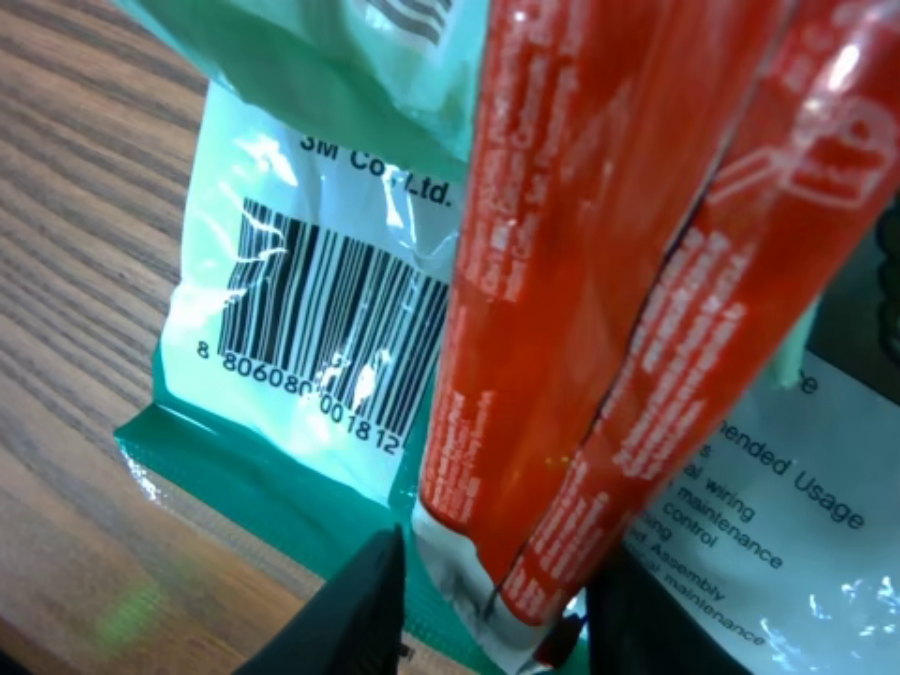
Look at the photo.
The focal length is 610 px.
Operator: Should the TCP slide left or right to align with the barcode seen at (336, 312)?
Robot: left
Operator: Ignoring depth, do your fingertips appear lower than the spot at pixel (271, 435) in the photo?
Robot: yes
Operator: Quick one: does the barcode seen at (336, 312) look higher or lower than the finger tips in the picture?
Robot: higher
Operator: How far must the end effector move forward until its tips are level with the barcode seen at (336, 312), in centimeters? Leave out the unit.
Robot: 1.7
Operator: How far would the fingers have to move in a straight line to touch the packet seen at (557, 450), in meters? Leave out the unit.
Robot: 0.043
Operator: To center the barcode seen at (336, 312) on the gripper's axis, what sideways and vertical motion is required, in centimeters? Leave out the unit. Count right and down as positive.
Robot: -2.5, -3.5
